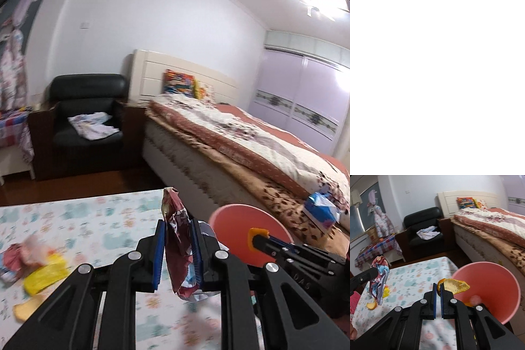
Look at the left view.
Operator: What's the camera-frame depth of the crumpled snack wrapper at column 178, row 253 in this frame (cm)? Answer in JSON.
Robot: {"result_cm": 10.7}
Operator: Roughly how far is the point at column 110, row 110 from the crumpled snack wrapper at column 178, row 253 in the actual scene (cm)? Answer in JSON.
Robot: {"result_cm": 158.8}
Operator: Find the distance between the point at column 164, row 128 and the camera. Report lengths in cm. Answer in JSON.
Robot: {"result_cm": 103.7}
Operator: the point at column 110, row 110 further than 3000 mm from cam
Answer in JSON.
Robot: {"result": false}
